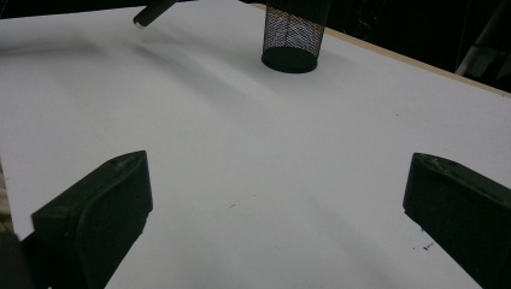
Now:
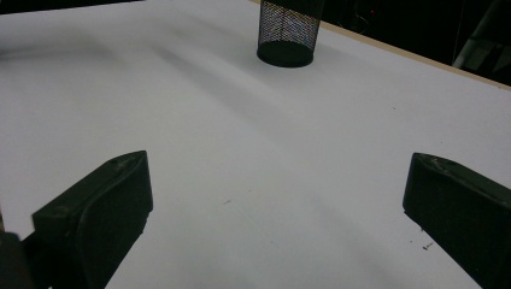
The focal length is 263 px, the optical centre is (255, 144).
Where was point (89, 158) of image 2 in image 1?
[96, 160]
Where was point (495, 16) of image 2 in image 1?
[499, 24]
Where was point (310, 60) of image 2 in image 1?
[314, 66]
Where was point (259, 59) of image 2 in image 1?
[264, 64]
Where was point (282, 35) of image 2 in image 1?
[287, 41]
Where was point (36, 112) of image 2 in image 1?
[44, 114]
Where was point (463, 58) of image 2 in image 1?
[466, 65]
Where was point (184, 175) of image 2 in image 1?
[189, 178]
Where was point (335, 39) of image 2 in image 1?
[340, 45]
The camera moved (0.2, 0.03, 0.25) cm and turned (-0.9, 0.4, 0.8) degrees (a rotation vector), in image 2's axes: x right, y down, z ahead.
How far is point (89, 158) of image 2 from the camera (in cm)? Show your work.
Match in image 1: (96, 160)
Lens distortion: small
Corrected for the turn = (96, 160) rotated by (0.9, -0.4, -0.8) degrees = (94, 158)
Parallax in x = 94 - 89 = 5 px, too small to triangulate
Depth ~ 21.3 cm
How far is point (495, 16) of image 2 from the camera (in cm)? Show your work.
Match in image 1: (499, 24)
Lens distortion: small
Corrected for the turn = (499, 24) rotated by (0.9, -0.4, -0.8) degrees = (496, 16)
Parallax in x = 496 - 495 = 1 px, too small to triangulate
Depth ~ 121.3 cm
